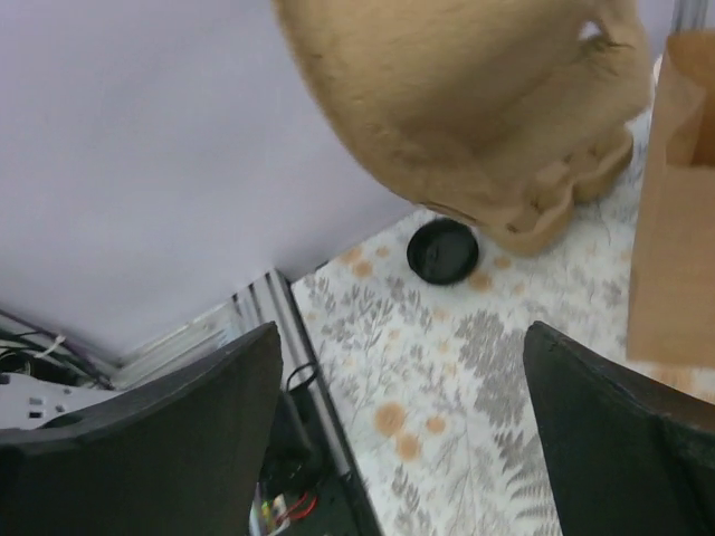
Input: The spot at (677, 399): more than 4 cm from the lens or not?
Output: yes
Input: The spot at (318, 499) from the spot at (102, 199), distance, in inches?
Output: roughly 16.5 in
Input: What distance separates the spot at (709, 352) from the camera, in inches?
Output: It's 16.5 in away.
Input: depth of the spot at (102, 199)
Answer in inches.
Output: I'd say 23.0 in.
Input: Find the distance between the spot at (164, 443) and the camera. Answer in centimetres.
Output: 8.0 cm, roughly.
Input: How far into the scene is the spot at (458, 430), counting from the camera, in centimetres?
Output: Roughly 51.8 cm from the viewpoint.
